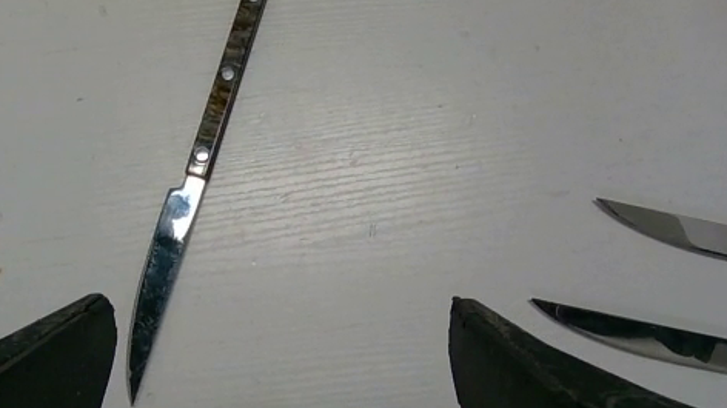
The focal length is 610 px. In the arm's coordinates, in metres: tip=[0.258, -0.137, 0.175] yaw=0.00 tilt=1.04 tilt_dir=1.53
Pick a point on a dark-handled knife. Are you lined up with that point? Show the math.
Dark-handled knife: pixel (205, 160)
Where the gripper would land if lowered vertically: (276, 325)
Error right in the picture ≈ -0.038 m
Error up in the picture ≈ 0.086 m
Picture right, in the arm's axes = (cos(yaw), sin(yaw)) = (cos(0.00), sin(0.00)) = (1.000, 0.000)
Picture up, in the arm's axes = (-sin(yaw), cos(yaw)) = (0.000, 1.000)
Move = error right × picture right + error up × picture up = -0.038 × (1.000, 0.000) + 0.086 × (0.000, 1.000) = (-0.038, 0.086) m
Target = tip + move = (0.258, -0.137) + (-0.038, 0.086) = (0.220, -0.051) m
Distance to move = √((-0.038)² + 0.086²) = 0.094 m
Lined up (within 0.02 m)? 0.094 ≥ 0.02, so no
